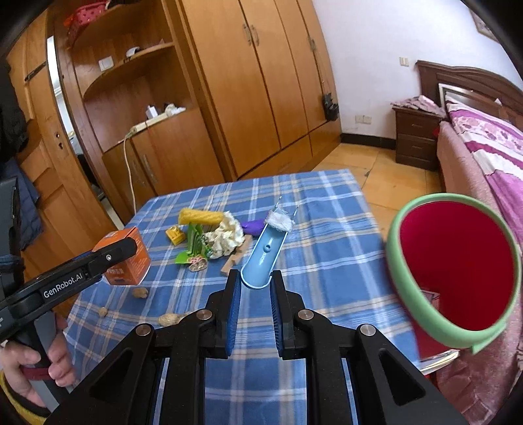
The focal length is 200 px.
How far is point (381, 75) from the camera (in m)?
1.25
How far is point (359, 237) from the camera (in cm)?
26.2
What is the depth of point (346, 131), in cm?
191.6
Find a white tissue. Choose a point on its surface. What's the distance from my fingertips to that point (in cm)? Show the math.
Where the fingertips would meet: pixel (258, 279), depth ≈ 12.9 cm
White tissue: pixel (227, 236), depth ≈ 27.6 cm
Ahead = object depth − fingertip depth = 27.6 − 12.9 = 14.7 cm
Right of the fingertips ≈ -4.1 cm
Down from the fingertips ≈ -1.9 cm
Straight-line distance = √(ahead² + right² + down²) = √(14.7² + (-4.1)² + (-1.9)²) = 15.4 cm
